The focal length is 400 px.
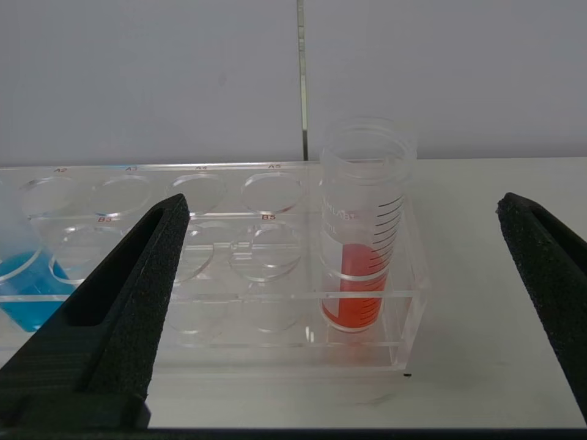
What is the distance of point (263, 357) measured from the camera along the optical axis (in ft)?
0.701

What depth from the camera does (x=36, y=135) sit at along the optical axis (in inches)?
12.77

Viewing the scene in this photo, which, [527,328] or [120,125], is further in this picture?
[120,125]

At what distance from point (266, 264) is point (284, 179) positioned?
9.5 centimetres

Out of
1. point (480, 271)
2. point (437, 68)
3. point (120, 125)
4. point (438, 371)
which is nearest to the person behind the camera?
point (438, 371)

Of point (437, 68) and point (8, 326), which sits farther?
point (437, 68)

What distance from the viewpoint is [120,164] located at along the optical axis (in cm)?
34.4

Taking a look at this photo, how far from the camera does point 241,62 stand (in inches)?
11.04

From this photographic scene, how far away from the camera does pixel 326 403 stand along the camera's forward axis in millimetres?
197

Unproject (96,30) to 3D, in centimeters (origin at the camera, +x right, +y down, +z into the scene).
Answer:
(-13.0, -12.6, 26.5)

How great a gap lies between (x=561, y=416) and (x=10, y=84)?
403mm

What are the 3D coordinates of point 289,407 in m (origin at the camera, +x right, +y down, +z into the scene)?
(-0.002, 0.093, 0.197)

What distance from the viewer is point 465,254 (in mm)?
263

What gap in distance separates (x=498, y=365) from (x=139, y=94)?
0.976ft

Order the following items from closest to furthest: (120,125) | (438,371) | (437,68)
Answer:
1. (438,371)
2. (437,68)
3. (120,125)

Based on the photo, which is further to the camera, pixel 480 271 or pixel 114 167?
pixel 114 167

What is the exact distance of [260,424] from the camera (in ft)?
0.632

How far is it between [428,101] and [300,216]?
0.140 meters

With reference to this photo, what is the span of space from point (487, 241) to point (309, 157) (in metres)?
0.156

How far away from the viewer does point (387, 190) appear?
4.90 inches

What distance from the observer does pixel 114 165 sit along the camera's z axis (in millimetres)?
345

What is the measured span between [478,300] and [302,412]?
4.93 inches

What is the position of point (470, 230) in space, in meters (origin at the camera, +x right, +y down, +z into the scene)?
(0.128, 0.008, 0.279)
